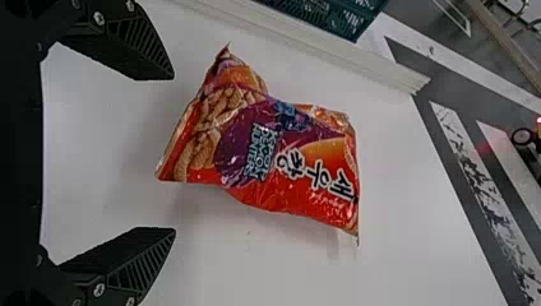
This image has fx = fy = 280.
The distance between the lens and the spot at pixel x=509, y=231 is 1.989 meters.
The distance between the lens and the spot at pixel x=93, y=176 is 0.226 meters.
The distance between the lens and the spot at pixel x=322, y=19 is 0.530 meters.
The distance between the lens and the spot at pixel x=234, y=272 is 0.241 meters.
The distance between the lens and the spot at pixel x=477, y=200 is 2.000 meters.
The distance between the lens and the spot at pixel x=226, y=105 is 0.252 meters.
